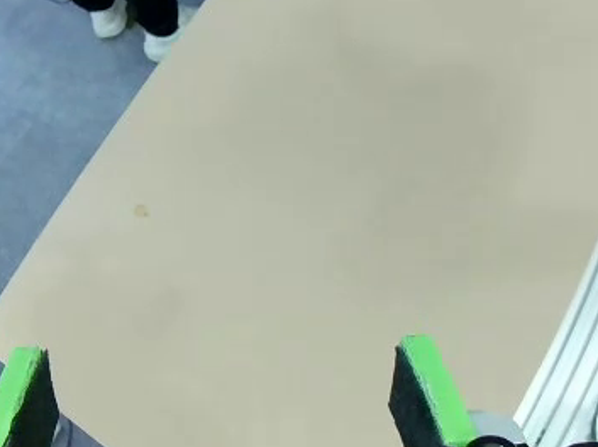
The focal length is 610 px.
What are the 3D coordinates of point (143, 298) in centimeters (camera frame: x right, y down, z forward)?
(-18.2, 9.0, 70.5)

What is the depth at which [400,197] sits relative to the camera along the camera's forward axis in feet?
2.331

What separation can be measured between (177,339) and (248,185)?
0.657ft

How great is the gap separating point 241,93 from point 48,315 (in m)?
0.370

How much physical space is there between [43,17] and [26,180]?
2.008 feet

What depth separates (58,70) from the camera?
6.095 ft

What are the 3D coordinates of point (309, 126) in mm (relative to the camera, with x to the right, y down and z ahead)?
(13, -118, 745)

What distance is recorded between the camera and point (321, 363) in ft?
2.190

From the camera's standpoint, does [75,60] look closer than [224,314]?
No

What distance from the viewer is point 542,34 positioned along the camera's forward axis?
751 millimetres

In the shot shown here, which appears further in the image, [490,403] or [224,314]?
[224,314]

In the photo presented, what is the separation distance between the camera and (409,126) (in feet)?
2.405

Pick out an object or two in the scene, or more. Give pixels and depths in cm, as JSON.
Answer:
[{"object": "beige tabletop", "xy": [395, 110], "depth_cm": 74.0}]

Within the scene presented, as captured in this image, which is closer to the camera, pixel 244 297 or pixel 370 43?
pixel 244 297

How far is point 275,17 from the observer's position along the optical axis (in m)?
0.794

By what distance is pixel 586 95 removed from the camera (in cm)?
72.2

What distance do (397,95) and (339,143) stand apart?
9.6 cm

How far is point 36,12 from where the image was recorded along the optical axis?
1938 millimetres
